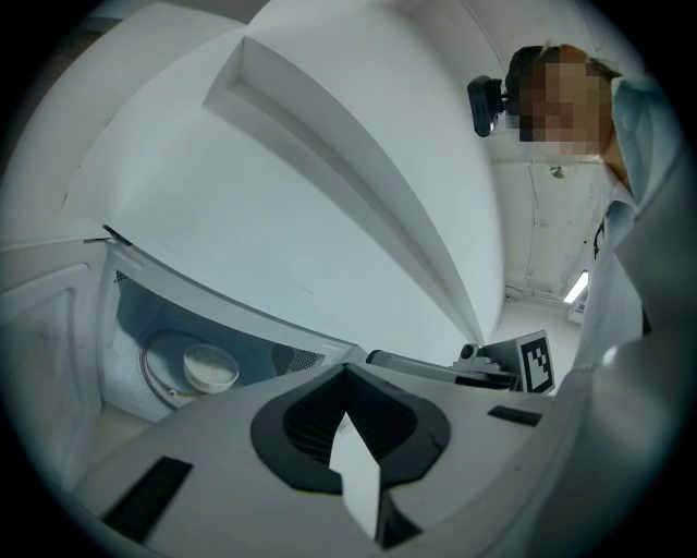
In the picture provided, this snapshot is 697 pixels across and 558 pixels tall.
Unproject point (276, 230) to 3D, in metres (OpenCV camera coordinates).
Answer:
(-0.191, -0.130, 0.411)

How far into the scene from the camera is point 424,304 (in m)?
0.916

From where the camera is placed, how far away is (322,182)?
0.456m

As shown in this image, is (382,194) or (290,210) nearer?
(290,210)

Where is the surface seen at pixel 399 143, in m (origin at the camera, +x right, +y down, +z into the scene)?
(0.155, -0.408, 0.399)

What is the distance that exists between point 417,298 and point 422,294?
0.144ft

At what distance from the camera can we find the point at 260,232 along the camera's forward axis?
39.0 cm

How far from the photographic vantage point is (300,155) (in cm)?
39.9

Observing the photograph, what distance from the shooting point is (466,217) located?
2.447 ft

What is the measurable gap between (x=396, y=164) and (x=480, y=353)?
49.2 centimetres

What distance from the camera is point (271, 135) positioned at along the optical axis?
34.3 centimetres

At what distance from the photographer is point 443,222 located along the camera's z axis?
1.972 ft

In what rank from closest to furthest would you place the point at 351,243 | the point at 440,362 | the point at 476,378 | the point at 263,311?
1. the point at 476,378
2. the point at 263,311
3. the point at 351,243
4. the point at 440,362

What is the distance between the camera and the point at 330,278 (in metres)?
0.532

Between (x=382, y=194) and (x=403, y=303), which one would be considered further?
(x=403, y=303)

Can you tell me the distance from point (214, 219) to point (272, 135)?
279 mm

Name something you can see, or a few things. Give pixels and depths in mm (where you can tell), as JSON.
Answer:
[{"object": "round turntable", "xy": [163, 366]}, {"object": "white bowl", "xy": [209, 368], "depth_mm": 206}]

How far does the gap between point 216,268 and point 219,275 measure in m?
0.018
